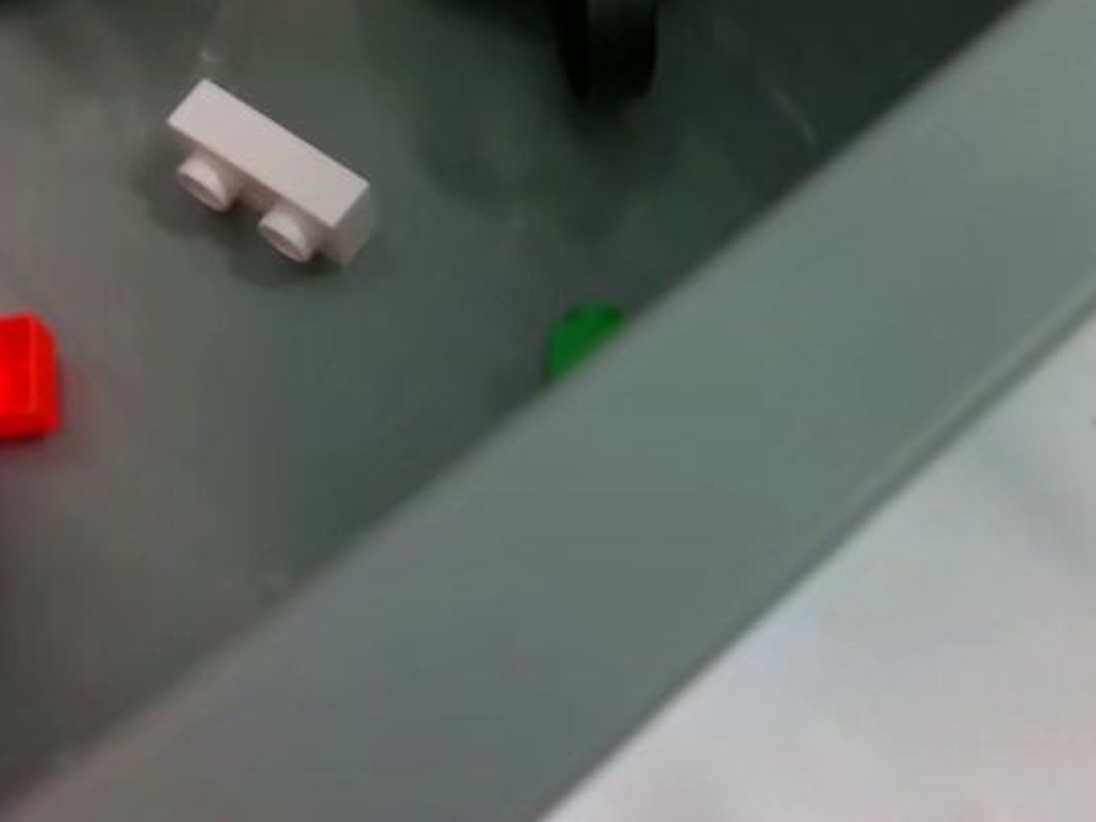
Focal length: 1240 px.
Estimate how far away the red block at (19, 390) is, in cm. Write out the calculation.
Real size: about 2.1 cm
Edge pixels: (19, 313), (19, 442)
Size in the image = 442 - 313 = 129 px
Depth = focal length * real size / size in the image = 1240 * 2.1 / 129 = 20.2 cm
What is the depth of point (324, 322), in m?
0.210
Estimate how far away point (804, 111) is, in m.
0.232
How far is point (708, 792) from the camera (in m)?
0.194
